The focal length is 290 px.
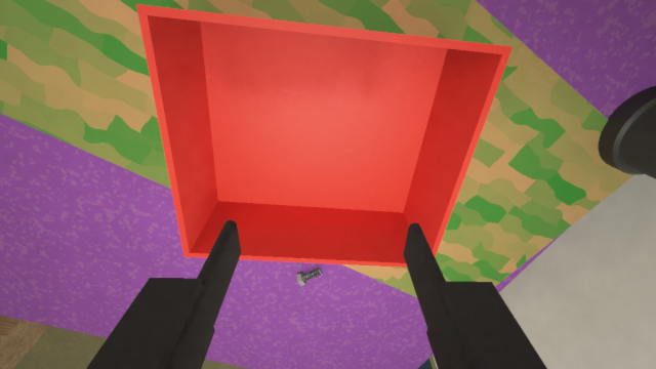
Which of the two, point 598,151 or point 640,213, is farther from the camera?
point 640,213

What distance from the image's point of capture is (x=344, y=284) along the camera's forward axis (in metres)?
0.40

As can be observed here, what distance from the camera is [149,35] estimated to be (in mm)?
167

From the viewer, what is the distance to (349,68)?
25.7 centimetres

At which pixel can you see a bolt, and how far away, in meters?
[308, 275], 0.373 meters

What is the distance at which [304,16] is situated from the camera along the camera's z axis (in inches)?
9.44

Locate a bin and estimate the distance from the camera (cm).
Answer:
[314, 132], 28.6 cm

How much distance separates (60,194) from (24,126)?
0.08m

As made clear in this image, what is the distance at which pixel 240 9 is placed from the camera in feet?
0.77

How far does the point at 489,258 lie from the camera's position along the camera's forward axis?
382 millimetres

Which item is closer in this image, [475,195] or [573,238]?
[475,195]

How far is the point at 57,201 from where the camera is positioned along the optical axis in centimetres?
31.8

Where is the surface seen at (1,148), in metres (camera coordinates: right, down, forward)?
(-0.326, -0.036, 0.287)

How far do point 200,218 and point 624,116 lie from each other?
0.42m

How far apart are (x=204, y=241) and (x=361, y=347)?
1.133 feet

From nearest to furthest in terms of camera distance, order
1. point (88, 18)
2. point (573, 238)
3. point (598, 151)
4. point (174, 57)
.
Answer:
point (174, 57) < point (88, 18) < point (598, 151) < point (573, 238)

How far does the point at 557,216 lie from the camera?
0.35 meters

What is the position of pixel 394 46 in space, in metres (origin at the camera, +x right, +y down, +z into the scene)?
(0.058, -0.120, 0.250)

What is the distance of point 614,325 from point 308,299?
1.475ft
